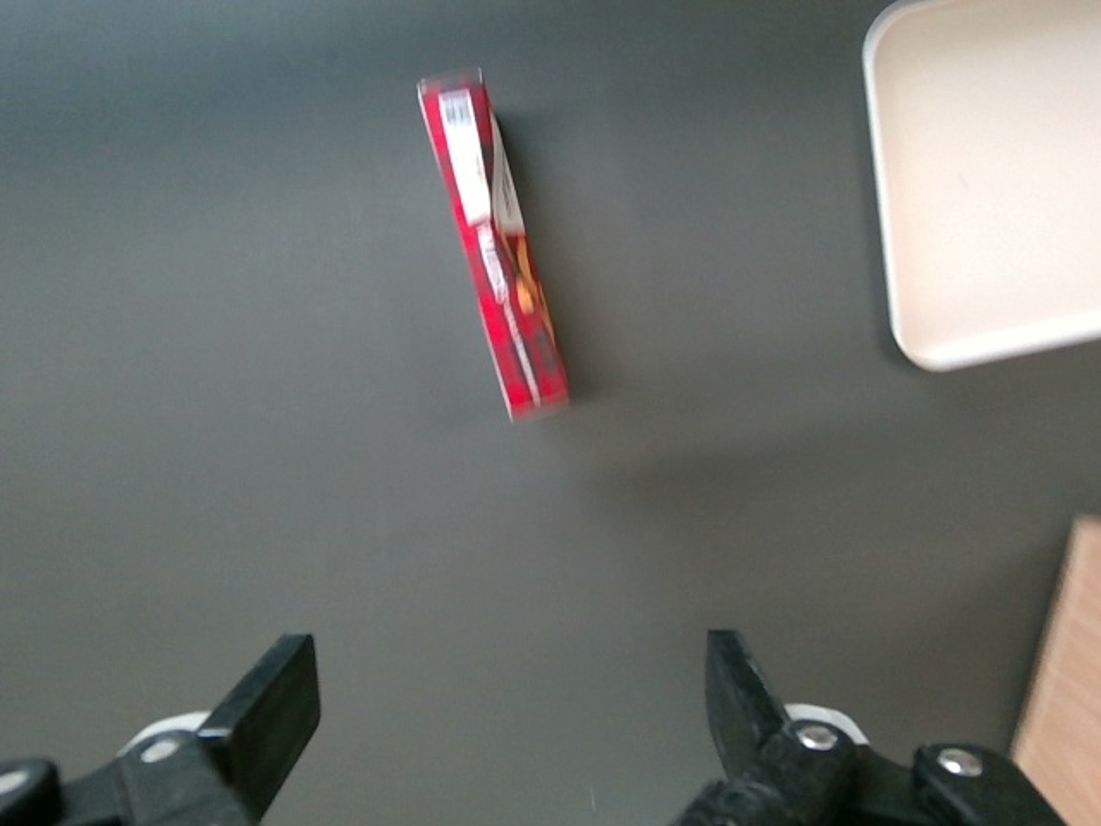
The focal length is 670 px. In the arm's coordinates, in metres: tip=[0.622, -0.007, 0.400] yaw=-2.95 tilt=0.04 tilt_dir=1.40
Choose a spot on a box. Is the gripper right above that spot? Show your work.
Box: at (460, 121)
Where the gripper would land: (544, 390)
Error right in the picture ≈ -0.048 m
Error up in the picture ≈ 0.183 m
Picture right, in the arm's axes = (cos(yaw), sin(yaw)) = (cos(-2.95), sin(-2.95)) = (-0.982, -0.190)
Picture up, in the arm's axes = (-sin(yaw), cos(yaw)) = (0.190, -0.982)
Move = error right × picture right + error up × picture up = -0.048 × (-0.982, -0.190) + 0.183 × (0.190, -0.982) = (0.082, -0.171) m
Goal = tip + move = (0.622, -0.007) + (0.082, -0.171) = (0.704, -0.178) m
Length of the move = √(0.082² + (-0.171)²) = 0.190 m
Lined up (within 0.02 m)? 0.190 ≥ 0.02, so no
